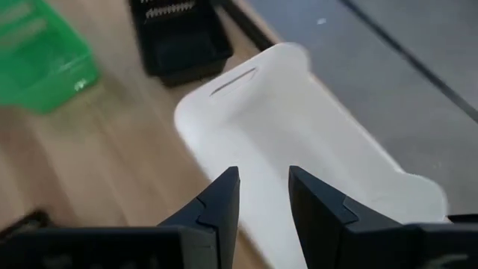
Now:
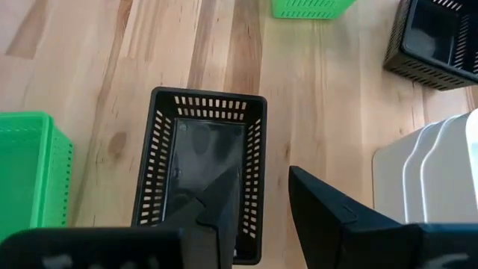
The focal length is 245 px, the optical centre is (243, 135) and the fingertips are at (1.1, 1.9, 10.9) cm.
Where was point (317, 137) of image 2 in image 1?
[145, 186]
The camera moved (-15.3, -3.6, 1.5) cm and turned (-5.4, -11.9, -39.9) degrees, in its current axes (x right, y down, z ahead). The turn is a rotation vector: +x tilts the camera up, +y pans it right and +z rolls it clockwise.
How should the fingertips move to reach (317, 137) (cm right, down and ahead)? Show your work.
In image 1: (145, 186)
Lens distortion: small
Corrected for the turn = (145, 186) rotated by (5.4, 11.9, 39.9) degrees = (195, 108)
Shift in x = 195 - 317 = -122 px
Pixels from centre = 195 - 243 = -48 px
Depth = (focal length · move right - pixels from centre · move ahead) / shift = (245 · (-15.3) - (-48) · 1.5) / (-122) = (-3748.5 - (-72)) / (-122) = -3676.5 / (-122) = 30.1 cm
Right of the camera = (x - centre x) · depth / focal length = (317 - 243) · 30.1 / 245 = 9.1 cm
Down from the camera = (y - centre y) · depth / focal length = (137 - 135) · 30.1 / 245 = 0.2 cm
Offset = (right, down, depth) - fingertips = (9.1, 0.2, 30.1) - (1.1, 1.9, 10.9) = (8.0, -1.7, 19.2) cm
Would the fingertips close on that exact spot? no
